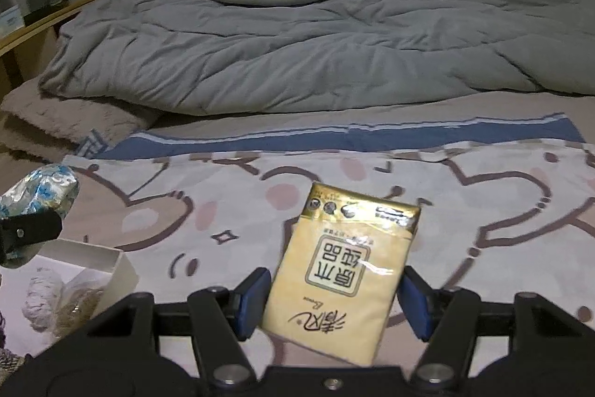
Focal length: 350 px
- the yellow tissue pack major axis length (cm): 6.3
